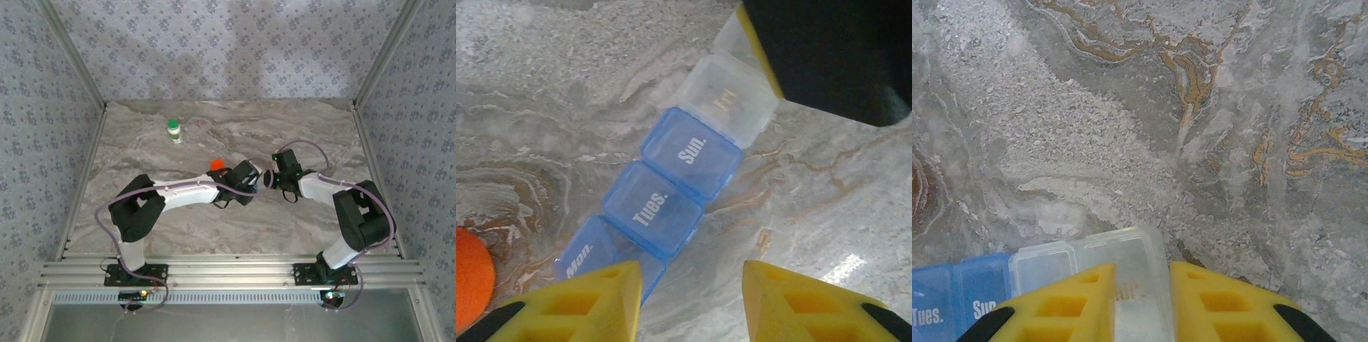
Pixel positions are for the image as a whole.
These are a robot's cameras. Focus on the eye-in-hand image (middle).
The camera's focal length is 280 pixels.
Euclidean distance to the orange cap at pixel (470, 274) from fingertips: 10.2 cm
